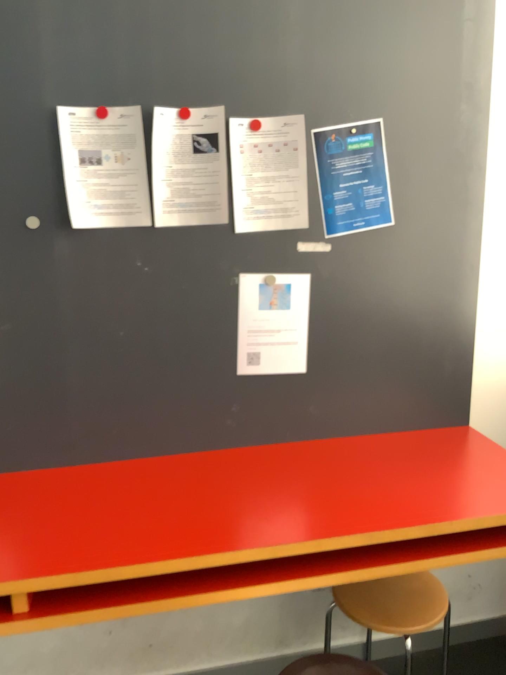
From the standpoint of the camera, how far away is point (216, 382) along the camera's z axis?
165 cm

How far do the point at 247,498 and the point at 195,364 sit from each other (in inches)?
16.3

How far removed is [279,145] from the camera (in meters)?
1.53

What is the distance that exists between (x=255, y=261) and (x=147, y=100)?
1.66 feet

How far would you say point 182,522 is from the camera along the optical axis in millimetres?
1316

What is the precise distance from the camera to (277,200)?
158 centimetres

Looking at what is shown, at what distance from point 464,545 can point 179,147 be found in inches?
48.5

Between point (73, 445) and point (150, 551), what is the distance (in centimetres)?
49

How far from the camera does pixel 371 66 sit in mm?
1567

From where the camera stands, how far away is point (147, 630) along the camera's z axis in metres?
1.85

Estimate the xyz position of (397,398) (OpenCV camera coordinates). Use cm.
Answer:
(46, 21, 179)

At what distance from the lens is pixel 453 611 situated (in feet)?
6.84

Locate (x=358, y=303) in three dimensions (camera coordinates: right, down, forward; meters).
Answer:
(0.32, -0.08, 1.70)

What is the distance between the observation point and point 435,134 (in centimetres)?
164

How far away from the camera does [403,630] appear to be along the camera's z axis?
160 cm

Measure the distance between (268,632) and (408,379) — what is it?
3.21 ft

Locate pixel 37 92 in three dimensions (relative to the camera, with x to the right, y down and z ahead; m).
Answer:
(-0.53, -0.58, 1.40)

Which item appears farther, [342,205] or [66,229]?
[342,205]

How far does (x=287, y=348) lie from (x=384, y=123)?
69 cm

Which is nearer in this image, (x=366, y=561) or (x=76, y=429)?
(x=366, y=561)

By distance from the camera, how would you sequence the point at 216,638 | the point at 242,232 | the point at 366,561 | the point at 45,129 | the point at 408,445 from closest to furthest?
1. the point at 366,561
2. the point at 45,129
3. the point at 242,232
4. the point at 408,445
5. the point at 216,638

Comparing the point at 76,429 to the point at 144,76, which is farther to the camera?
the point at 76,429

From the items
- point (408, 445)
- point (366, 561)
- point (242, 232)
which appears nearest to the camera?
point (366, 561)
